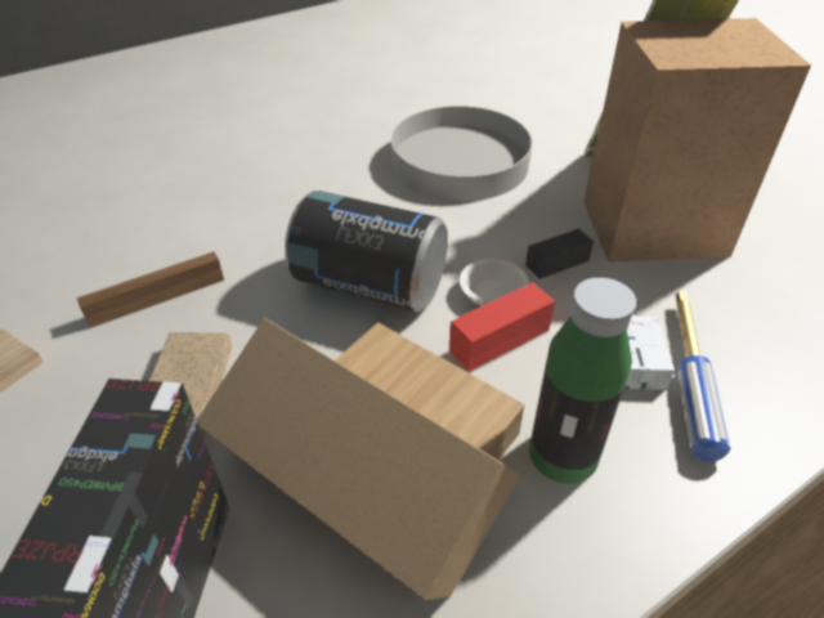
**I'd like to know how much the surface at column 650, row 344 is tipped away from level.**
0°

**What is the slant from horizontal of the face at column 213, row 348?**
0°

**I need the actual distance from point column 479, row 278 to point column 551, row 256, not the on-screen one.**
2.4 inches

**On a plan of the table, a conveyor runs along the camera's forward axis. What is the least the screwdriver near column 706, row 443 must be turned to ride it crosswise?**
81°

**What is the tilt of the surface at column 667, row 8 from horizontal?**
64°

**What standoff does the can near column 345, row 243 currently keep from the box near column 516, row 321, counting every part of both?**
1.3 inches

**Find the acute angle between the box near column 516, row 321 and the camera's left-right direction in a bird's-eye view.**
33°

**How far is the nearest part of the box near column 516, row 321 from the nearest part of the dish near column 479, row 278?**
0.2 inches

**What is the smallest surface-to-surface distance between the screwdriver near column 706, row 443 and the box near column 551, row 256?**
3.0 inches

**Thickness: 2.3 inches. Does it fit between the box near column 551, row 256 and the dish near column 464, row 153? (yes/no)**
Yes

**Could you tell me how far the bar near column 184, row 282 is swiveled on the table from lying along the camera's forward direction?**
59°

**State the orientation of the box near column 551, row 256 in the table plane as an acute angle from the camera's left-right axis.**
27°

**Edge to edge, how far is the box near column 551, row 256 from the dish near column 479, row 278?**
0.6 inches

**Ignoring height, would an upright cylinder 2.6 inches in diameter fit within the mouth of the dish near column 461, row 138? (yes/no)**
Yes

